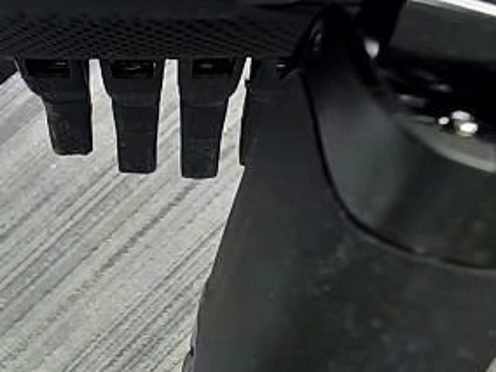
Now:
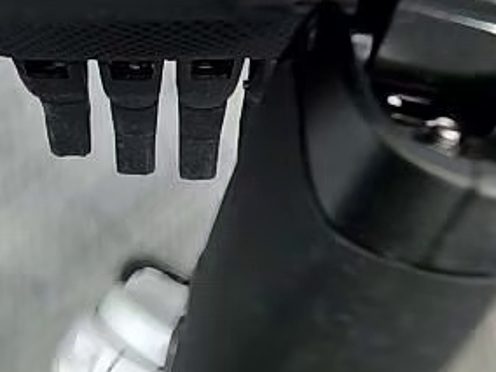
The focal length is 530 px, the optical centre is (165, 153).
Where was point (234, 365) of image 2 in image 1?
on the gripper
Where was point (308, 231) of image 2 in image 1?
on the gripper
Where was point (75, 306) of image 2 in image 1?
hidden
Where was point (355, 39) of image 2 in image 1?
on the gripper
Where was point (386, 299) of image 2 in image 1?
on the gripper
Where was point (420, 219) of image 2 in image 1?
on the gripper
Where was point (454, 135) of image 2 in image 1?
on the gripper
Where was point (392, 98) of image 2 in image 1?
on the gripper
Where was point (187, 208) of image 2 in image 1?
hidden
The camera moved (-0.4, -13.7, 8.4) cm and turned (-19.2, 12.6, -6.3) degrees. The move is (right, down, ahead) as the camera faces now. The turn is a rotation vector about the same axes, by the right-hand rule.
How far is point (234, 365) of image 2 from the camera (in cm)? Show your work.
Same point in image 1: it moves with the camera, so can't triangulate
Depth ≈ 7.8 cm
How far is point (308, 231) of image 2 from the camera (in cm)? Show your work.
Same point in image 1: it moves with the camera, so can't triangulate
Depth ≈ 6.1 cm
